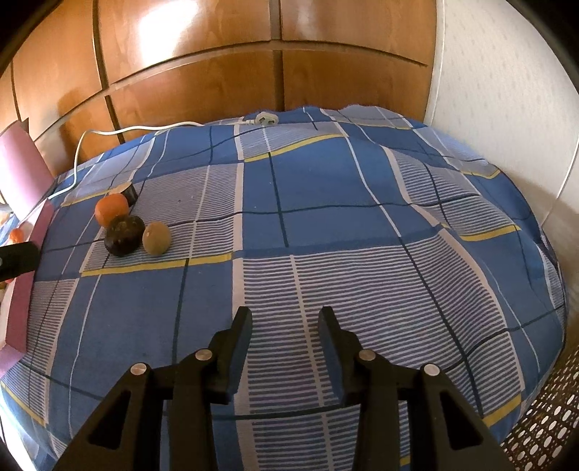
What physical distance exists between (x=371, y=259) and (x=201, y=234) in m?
0.14

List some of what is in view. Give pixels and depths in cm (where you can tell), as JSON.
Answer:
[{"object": "dark round fruit", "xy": [123, 234], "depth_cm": 15.7}, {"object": "perforated basket", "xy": [543, 417]}]

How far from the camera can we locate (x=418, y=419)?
0.05 meters

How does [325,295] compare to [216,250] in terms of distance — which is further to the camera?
[216,250]

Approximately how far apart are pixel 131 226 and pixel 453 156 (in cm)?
48.9

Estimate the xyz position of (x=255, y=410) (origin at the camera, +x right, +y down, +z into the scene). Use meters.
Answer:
(-0.014, 0.077, 0.089)

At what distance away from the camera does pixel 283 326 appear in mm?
125

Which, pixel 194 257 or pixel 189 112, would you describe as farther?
pixel 189 112

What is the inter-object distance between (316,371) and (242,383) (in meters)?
0.04

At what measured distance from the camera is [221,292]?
141 mm

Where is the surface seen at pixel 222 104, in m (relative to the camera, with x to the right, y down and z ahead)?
(-0.133, -0.314, 0.384)

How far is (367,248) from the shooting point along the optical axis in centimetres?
16.3

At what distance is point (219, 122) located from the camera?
0.37 m

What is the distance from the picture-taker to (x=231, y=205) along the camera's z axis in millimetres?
201

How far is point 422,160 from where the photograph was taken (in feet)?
0.89

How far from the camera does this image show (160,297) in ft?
0.45

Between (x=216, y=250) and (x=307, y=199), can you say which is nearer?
(x=216, y=250)

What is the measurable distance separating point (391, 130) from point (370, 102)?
147 millimetres
